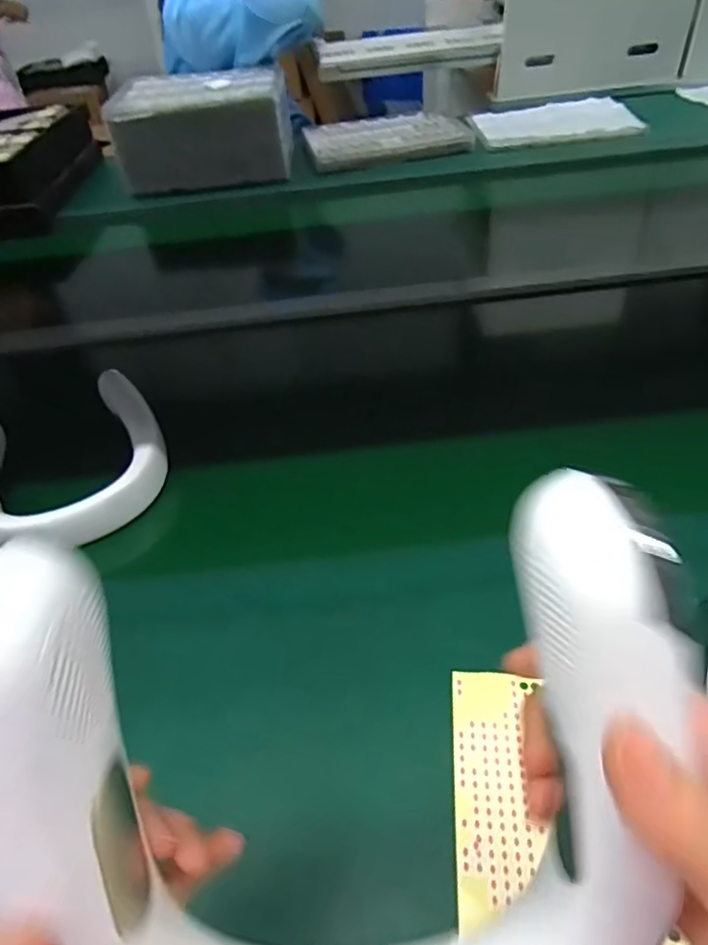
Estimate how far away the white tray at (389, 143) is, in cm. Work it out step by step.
Edge pixels: (308, 152), (470, 129)
Real size ≈ 34.7 cm
Size in the image = √((470 - 308)² + (152 - 129)²) = 164 px
Focal length ≈ 590 px
Depth = focal length · real size / size in the image = 590 · 34.7 / 164 = 124.8 cm
